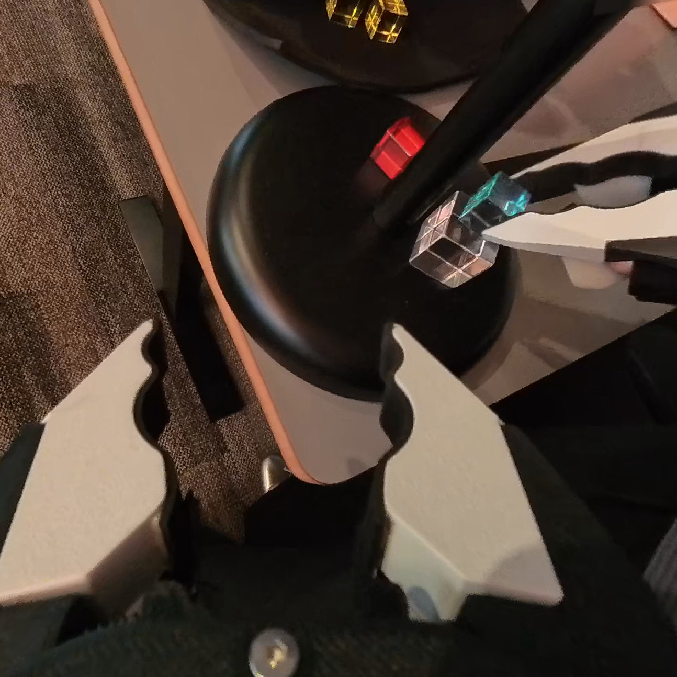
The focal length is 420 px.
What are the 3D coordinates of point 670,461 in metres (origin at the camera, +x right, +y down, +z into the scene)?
(0.193, 0.075, 0.277)

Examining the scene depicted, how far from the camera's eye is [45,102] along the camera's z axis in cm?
97.2

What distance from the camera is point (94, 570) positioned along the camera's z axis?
0.182 feet

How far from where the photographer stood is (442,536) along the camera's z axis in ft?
0.226

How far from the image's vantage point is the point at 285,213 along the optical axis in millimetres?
280

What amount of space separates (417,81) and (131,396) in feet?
1.298

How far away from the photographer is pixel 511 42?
19.5 centimetres

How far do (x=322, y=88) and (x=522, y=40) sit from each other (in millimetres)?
175

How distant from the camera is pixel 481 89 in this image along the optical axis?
0.693 feet

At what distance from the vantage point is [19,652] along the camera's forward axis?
45 millimetres

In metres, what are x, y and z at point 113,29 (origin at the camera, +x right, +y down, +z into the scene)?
(-0.168, -0.225, 0.306)

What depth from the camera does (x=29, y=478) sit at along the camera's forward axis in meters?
0.068

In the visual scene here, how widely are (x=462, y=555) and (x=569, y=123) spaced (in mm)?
530

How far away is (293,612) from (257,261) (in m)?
0.232

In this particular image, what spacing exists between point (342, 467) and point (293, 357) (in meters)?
0.081

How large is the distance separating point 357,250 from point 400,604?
25.3 centimetres

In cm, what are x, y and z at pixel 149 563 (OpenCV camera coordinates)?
(-3.1, 3.6, 6.2)

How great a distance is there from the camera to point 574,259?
243 millimetres
